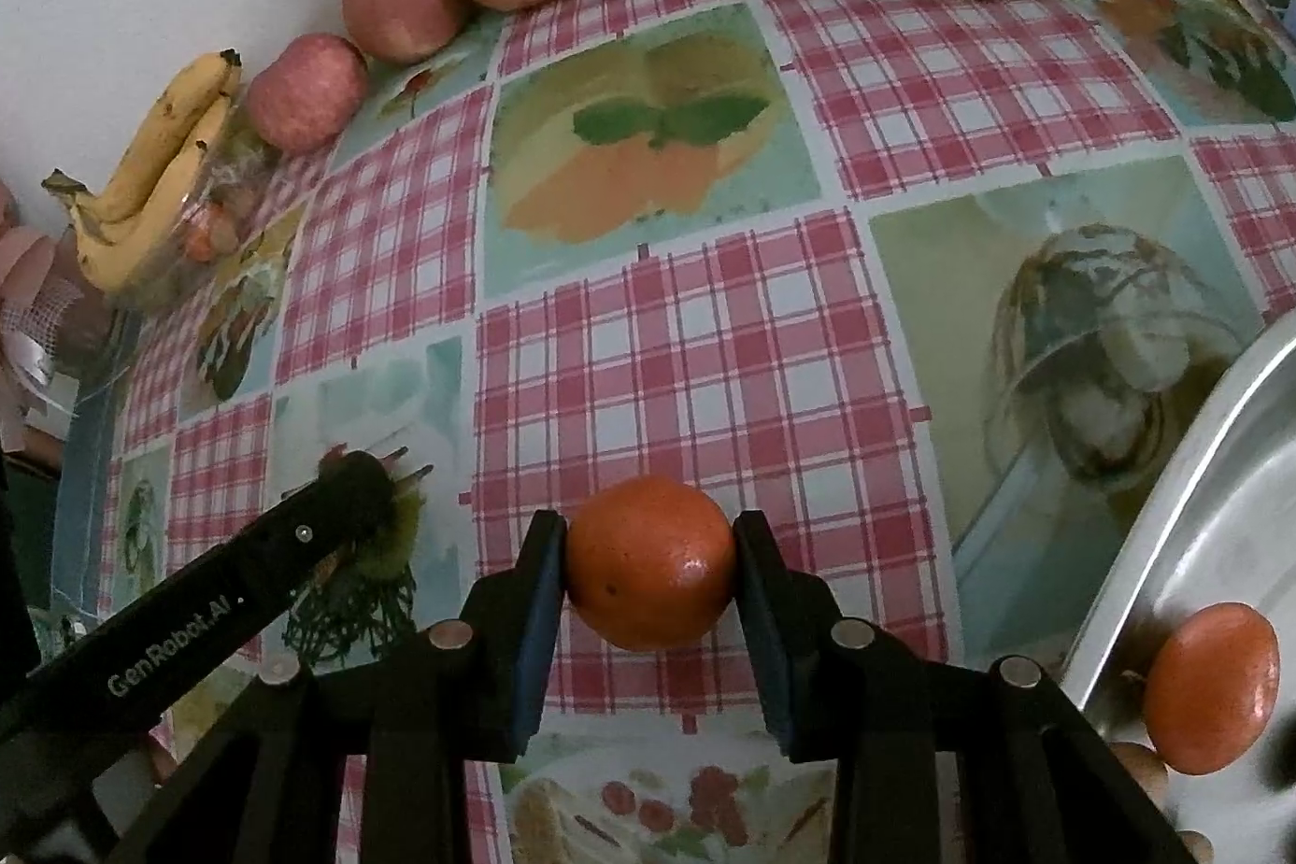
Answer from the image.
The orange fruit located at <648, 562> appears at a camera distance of 10 centimetres.
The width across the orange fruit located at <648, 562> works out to 3 centimetres.
